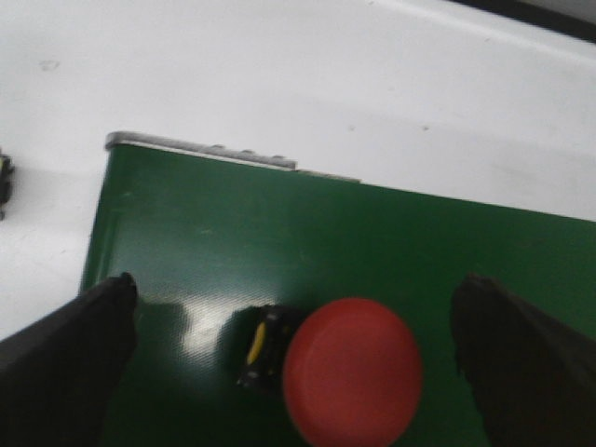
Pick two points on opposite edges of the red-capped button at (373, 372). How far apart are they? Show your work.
Physical span: about 4.1 cm
Edge pixels: (283, 372), (422, 372)
Span in the image = 422 - 283 = 139 px
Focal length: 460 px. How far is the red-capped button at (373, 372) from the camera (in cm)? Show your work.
Distance = focal length * physical span / span in the image = 460 * 4.1 / 139 = 13.6 cm
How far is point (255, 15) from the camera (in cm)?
29.7
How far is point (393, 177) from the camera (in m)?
0.296
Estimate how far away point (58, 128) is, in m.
0.249
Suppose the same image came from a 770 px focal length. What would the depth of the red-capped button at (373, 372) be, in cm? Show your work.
Distance = focal length * physical span / span in the image = 770 * 4.1 / 139 = 22.7 cm
